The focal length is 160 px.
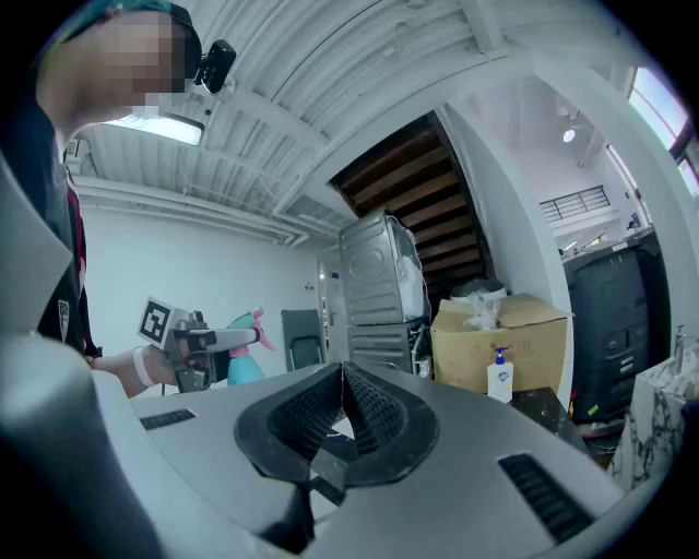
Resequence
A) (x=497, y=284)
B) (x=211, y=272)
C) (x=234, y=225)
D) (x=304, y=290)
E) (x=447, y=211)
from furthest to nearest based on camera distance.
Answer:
1. (x=304, y=290)
2. (x=234, y=225)
3. (x=211, y=272)
4. (x=447, y=211)
5. (x=497, y=284)

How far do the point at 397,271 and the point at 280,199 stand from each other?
1.86 metres

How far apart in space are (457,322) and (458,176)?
1.53 m

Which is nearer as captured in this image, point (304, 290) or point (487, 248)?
point (487, 248)

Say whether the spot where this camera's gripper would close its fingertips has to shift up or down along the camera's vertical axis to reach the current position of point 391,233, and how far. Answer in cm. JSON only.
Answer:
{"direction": "up", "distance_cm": 38.5}

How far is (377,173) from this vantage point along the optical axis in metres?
1.66

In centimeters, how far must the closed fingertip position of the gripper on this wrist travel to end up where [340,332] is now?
311.5

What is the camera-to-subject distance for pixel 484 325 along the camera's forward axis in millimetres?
574

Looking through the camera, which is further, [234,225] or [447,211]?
[234,225]

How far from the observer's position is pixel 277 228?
2292 mm

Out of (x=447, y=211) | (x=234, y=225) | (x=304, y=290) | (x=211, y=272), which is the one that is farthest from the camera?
(x=304, y=290)

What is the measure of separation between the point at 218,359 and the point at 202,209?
226.8cm

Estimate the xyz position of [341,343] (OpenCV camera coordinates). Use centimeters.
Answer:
(-15.7, 123.9, 300.2)

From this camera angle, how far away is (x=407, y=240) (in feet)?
4.50

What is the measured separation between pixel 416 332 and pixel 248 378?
3.371 feet

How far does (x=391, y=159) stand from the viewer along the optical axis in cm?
148.9

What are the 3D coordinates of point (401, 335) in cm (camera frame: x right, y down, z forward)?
(33.5, 37.3, 100.9)

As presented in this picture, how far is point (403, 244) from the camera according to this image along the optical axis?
127.4 cm

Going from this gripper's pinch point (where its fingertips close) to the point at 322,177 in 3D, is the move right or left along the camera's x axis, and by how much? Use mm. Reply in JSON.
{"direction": "left", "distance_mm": 283}

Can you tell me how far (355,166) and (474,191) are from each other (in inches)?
56.93

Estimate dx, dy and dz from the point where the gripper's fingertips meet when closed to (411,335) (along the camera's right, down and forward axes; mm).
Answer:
(402, 317, 884)

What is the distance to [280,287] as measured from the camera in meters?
2.52

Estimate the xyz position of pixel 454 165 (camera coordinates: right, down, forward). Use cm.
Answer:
(106.3, -114.1, 130.7)

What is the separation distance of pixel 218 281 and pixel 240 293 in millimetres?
341

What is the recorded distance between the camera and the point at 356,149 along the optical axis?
131.4 cm

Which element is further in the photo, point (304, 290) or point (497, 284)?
point (304, 290)

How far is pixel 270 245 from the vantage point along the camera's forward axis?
2.58 metres
